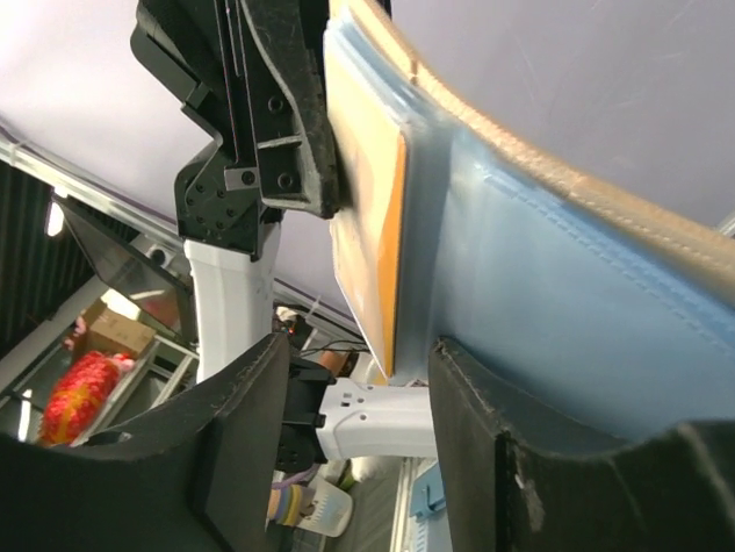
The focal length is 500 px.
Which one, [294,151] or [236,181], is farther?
[236,181]

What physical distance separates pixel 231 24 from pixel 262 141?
0.155 ft

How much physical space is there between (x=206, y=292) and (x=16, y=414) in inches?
170.21

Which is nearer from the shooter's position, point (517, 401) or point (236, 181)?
point (517, 401)

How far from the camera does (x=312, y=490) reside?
138.33 inches

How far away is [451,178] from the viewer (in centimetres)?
10.6

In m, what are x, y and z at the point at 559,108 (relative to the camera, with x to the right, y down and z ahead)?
(0.220, -0.192, 0.579)

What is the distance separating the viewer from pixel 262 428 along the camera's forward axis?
110 mm

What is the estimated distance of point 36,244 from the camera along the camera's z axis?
3507 mm

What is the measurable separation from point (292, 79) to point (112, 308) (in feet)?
14.565

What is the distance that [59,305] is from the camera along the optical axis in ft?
13.839

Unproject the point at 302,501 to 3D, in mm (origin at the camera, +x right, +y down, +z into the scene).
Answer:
(-447, 1552, 3424)

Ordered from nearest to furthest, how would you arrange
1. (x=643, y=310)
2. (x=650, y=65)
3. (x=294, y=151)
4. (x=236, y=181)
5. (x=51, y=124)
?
(x=643, y=310), (x=294, y=151), (x=236, y=181), (x=650, y=65), (x=51, y=124)

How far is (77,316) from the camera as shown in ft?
13.788

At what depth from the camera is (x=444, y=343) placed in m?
0.130

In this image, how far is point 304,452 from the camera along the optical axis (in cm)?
44.9

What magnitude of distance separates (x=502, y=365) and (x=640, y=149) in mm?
578

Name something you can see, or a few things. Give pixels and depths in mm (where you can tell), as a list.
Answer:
- orange credit card (373, 219): 126 mm
- clear sleeve (576, 312)
